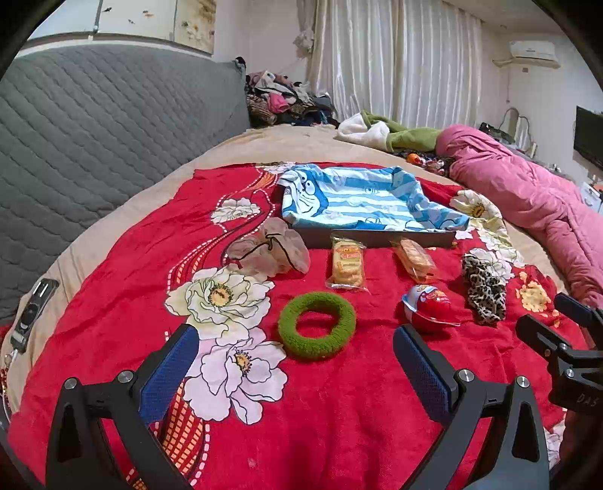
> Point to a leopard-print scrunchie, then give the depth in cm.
(x=484, y=290), 22.6 cm
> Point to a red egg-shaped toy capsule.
(x=430, y=306)
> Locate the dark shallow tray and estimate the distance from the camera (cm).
(x=377, y=238), 34.8 cm
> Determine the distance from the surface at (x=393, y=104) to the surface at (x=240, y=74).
174.8 cm
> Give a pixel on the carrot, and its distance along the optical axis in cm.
not visible
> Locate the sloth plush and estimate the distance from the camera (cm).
not found
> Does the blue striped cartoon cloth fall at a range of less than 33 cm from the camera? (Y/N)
N
